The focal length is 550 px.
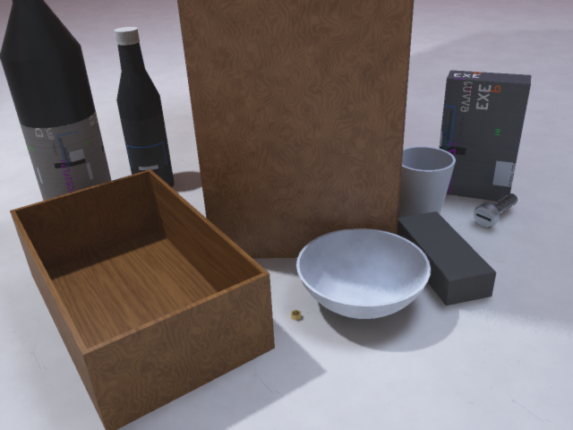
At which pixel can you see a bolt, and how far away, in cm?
(491, 212), 67.5 cm

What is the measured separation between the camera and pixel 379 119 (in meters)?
0.56

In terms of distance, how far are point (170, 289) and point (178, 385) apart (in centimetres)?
15.3

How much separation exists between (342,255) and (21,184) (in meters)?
0.54

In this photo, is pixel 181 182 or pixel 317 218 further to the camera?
pixel 181 182

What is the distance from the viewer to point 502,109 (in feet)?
2.26

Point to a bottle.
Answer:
(141, 110)

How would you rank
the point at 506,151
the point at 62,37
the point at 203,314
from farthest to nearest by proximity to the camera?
1. the point at 506,151
2. the point at 62,37
3. the point at 203,314

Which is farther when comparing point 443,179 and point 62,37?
point 443,179

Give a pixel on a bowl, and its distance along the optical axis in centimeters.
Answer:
[363, 271], 61.4 centimeters

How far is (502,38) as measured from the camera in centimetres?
154.7

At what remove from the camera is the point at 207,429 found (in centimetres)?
44.7

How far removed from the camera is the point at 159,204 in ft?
2.22

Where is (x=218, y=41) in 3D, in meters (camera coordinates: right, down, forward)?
(-0.066, -0.167, 0.527)

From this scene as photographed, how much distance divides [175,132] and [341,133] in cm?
52.8

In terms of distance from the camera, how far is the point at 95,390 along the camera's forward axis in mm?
421

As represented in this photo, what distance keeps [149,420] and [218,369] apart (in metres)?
0.07

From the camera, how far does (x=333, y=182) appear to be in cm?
60.1

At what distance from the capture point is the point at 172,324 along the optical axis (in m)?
0.44

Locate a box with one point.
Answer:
(483, 131)

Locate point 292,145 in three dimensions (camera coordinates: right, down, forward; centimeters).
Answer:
(0.6, -7.4, 58.0)
